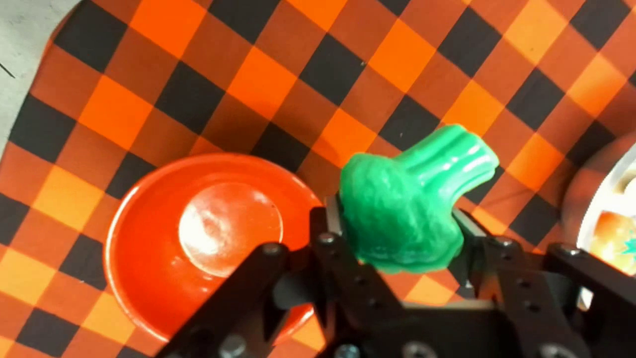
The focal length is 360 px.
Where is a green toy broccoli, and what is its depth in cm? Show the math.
Location: (420, 202)
Endpoints: (407, 149), (444, 268)
Size in the image = sqrt((444 - 407)^2 + (268 - 149)^2) = 125 px
Real size ≈ 5.1 cm
Depth = focal length * real size / size in the image = 360 * 5.1 / 125 = 14.7 cm
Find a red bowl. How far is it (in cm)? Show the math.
Location: (148, 238)
Endpoints: (112, 288), (285, 169)
Size in the image = sqrt((285 - 112)^2 + (288 - 169)^2) = 210 px
Real size ≈ 15.1 cm
Depth = focal length * real size / size in the image = 360 * 15.1 / 210 = 25.9 cm
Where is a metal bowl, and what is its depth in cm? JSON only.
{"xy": [600, 199], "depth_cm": 25.7}
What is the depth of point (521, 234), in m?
0.350
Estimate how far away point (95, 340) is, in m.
0.332
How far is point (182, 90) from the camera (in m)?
0.281
